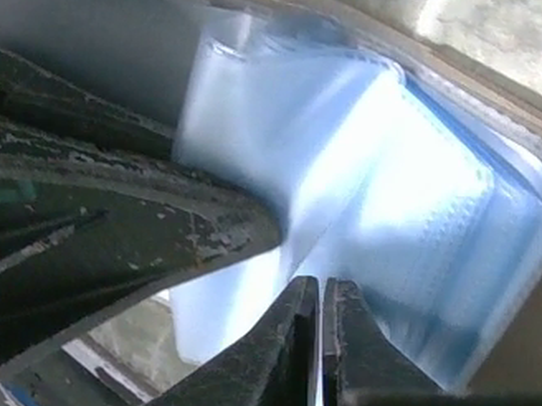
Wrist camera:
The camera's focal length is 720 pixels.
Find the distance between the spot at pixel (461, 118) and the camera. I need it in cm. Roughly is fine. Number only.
12
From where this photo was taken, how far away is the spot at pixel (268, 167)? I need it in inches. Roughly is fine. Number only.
6
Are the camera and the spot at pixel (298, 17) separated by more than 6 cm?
yes
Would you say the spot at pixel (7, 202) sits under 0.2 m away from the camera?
yes
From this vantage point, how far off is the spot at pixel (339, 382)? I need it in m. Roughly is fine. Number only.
0.09
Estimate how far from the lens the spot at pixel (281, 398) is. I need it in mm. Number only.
90
